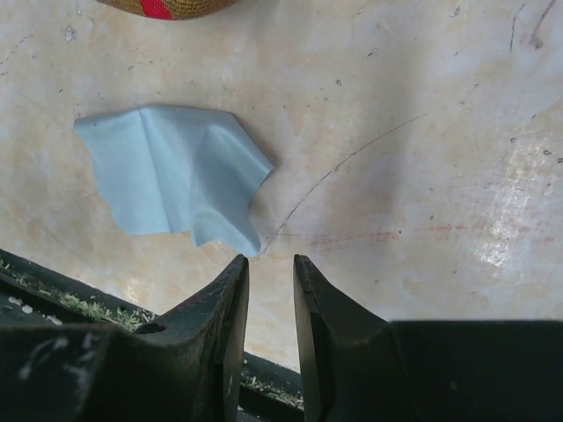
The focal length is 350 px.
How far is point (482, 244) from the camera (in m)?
0.14
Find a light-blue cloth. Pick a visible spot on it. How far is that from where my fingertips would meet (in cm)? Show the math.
Where the fingertips would meet: at (272, 260), depth: about 14.9 cm
Light-blue cloth: at (179, 169), depth: about 17.8 cm
Forward = object depth - fingertip depth = 17.8 - 14.9 = 2.9 cm
Right of the fingertips: about -4.9 cm
Down from the fingertips: about -4.3 cm
Total distance = sqrt(forward^2 + right^2 + down^2) = sqrt(2.9^2 + (-4.9)^2 + (-4.3)^2) = 7.1 cm
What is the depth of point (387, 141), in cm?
15.0
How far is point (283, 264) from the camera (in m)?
0.18
